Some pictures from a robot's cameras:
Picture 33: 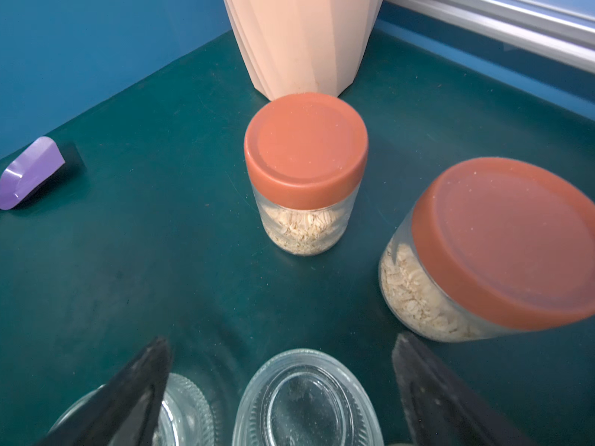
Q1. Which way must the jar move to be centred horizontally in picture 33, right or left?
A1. left

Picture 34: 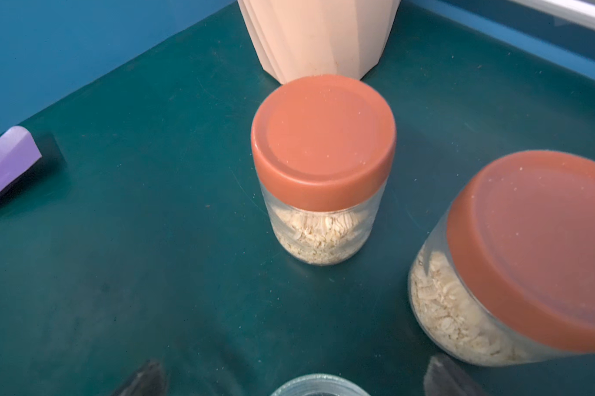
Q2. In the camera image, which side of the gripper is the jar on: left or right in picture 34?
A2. right

